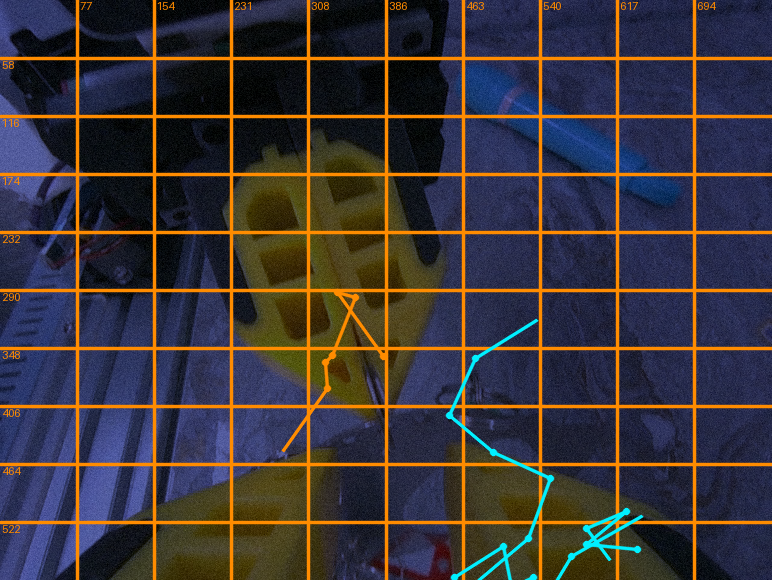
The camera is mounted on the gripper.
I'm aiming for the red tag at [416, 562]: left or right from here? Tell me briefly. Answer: Should be right.
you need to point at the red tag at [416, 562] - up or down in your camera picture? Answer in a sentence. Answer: Go down.
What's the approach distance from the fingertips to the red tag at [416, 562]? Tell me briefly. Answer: Close to 0.089 m.
